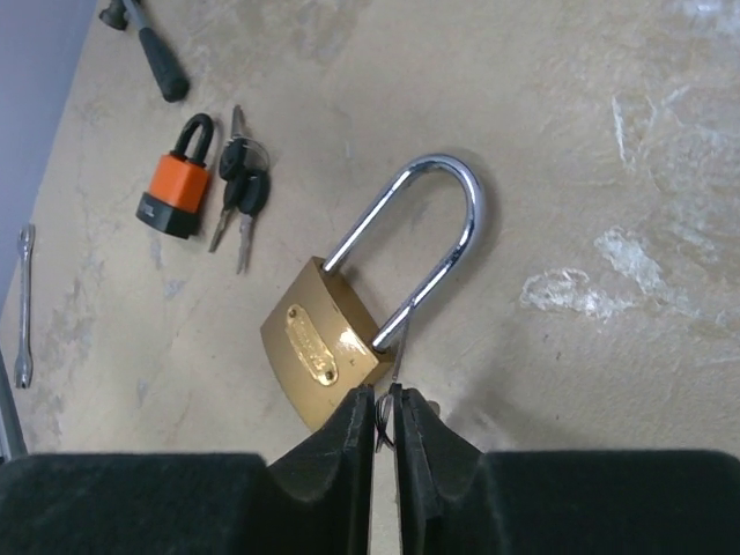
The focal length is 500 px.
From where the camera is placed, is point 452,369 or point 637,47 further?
point 452,369

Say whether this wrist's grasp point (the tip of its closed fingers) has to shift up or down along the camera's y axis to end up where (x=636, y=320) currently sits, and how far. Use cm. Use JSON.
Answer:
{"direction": "up", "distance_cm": 2.6}

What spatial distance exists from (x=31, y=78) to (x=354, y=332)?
0.513m

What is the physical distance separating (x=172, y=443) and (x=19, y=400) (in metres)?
0.312

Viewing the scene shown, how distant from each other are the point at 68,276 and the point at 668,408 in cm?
46.7

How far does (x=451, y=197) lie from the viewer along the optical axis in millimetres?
182

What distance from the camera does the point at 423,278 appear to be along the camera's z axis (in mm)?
186

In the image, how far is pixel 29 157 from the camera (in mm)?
544

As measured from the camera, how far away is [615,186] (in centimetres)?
14.3

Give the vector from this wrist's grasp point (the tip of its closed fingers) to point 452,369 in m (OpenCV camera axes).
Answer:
(0.025, -0.006, 0.027)

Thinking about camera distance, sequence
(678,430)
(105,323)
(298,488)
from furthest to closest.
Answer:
(105,323)
(678,430)
(298,488)

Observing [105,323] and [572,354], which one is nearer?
[572,354]

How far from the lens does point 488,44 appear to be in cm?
18.0

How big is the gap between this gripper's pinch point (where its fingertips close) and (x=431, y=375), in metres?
0.037

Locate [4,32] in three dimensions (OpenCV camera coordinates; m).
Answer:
(-0.343, -0.230, 0.484)

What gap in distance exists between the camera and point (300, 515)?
4.3cm

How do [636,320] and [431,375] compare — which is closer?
[636,320]

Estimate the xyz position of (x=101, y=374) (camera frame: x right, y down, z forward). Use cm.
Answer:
(-19.7, 7.1, 37.3)

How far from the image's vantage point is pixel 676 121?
13.5 centimetres

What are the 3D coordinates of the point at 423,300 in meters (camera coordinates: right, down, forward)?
(0.019, 0.008, 0.179)

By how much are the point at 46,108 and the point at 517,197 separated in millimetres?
550

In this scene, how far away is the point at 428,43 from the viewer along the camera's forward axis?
0.655 feet

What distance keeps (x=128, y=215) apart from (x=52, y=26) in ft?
0.895

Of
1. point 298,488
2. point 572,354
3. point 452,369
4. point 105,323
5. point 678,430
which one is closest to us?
point 298,488

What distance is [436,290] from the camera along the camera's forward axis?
17.7 centimetres

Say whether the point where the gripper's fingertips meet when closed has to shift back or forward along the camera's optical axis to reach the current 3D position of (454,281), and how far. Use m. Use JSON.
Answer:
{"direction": "forward", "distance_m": 0.031}

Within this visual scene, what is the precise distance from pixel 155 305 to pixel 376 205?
19.8 cm
